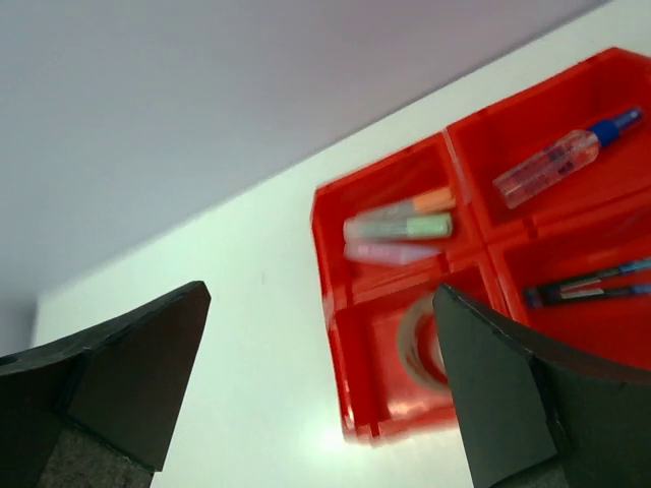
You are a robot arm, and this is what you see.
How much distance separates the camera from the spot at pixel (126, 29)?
That's 35.2 cm.
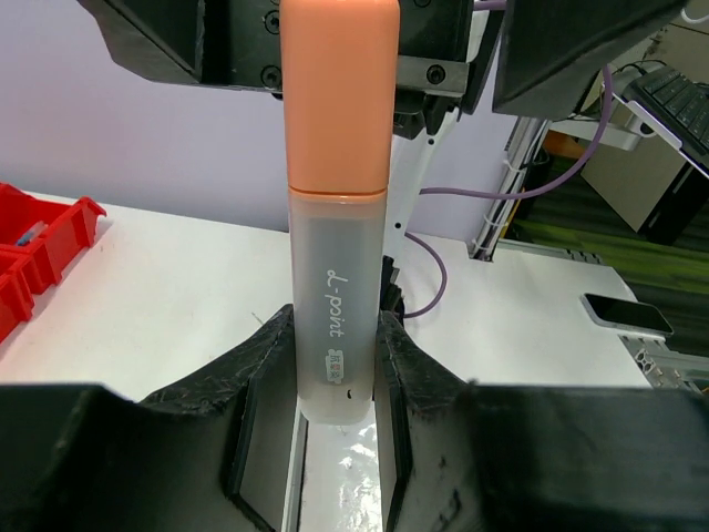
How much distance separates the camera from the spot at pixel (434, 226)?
That's 83.8 cm.
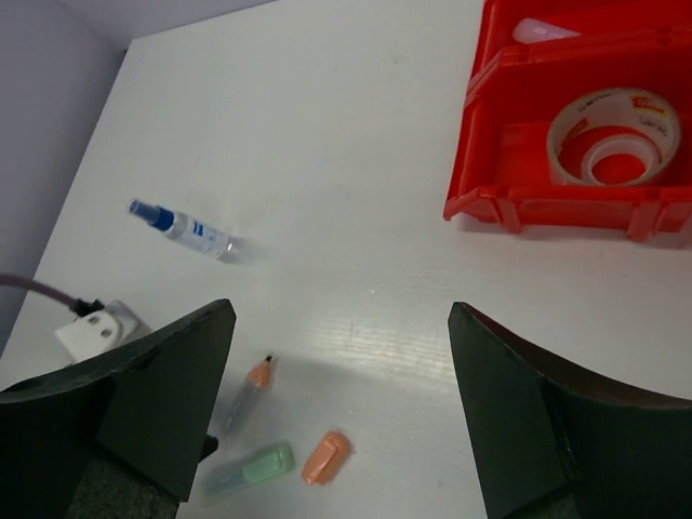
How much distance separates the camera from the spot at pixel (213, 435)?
That's 43.0 cm.
